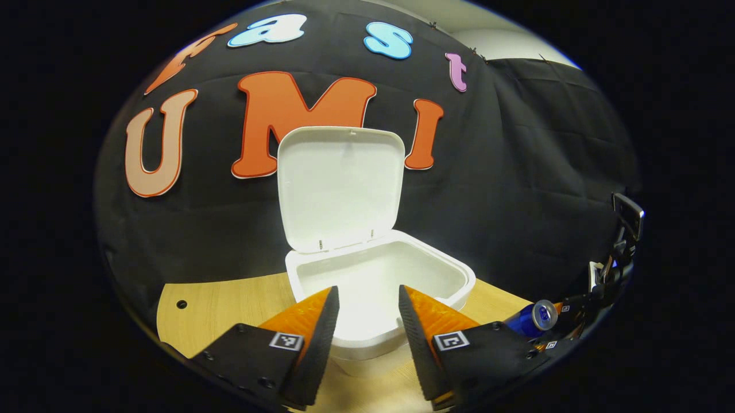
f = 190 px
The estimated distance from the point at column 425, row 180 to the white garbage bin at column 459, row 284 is 0.501m.
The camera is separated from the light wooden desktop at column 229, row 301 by 0.378m.
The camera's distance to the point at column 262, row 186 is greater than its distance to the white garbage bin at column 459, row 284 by 0.175m.
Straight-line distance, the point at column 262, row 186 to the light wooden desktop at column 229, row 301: 0.420m.
